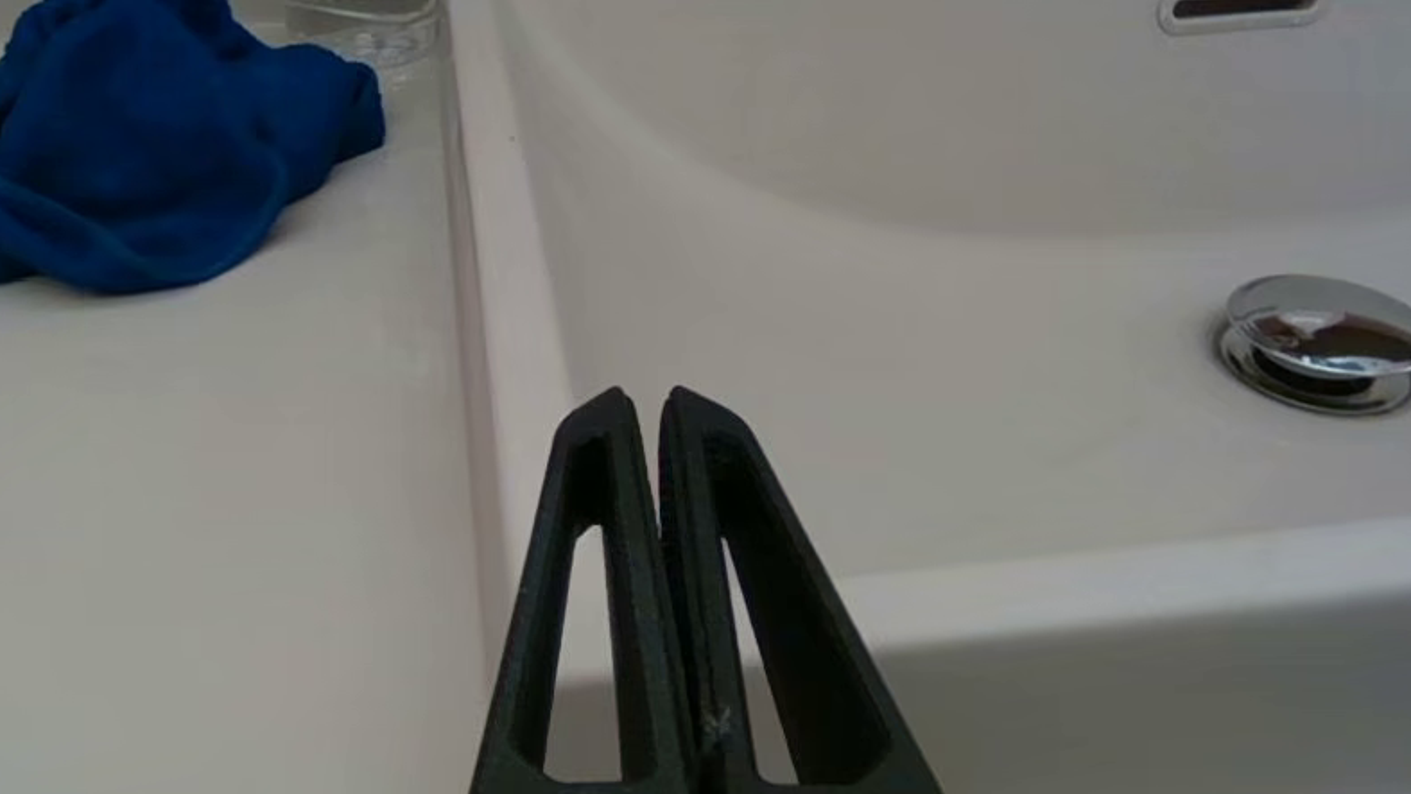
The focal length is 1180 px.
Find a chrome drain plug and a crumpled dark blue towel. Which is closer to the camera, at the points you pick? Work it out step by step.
Chrome drain plug: pixel (1329, 341), depth: about 41.2 cm
Crumpled dark blue towel: pixel (129, 135), depth: about 35.0 cm
Compare the depths: 35.0 < 41.2
Closer: crumpled dark blue towel
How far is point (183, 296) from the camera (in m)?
0.349
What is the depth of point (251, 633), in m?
0.247
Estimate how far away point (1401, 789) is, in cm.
19.8
